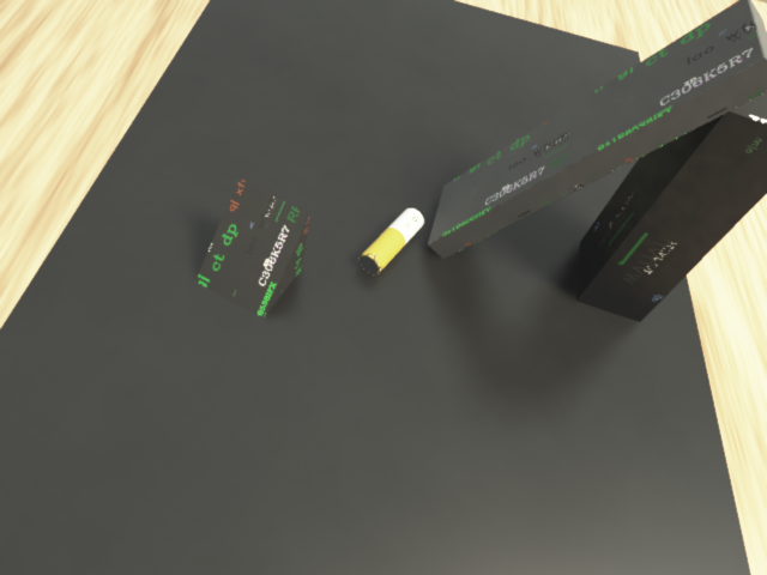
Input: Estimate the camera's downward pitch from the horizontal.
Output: around 52 deg
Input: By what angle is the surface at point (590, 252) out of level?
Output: around 90 deg
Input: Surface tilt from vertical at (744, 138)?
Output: around 0 deg
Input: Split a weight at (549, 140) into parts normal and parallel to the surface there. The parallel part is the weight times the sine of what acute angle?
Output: around 59 deg
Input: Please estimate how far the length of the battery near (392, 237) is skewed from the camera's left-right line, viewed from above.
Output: around 57 deg
